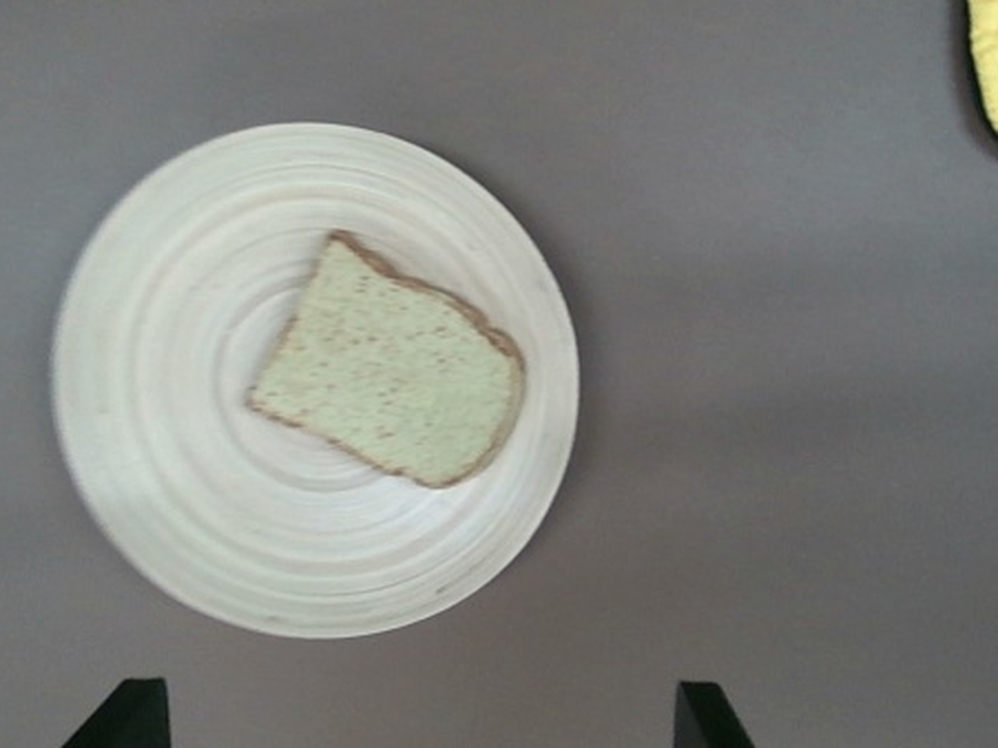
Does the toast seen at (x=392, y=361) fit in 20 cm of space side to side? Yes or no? yes
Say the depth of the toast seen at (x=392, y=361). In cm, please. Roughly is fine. 50 cm
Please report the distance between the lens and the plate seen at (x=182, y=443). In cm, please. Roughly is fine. 52 cm
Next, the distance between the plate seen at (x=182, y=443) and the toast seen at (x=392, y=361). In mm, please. 141 mm
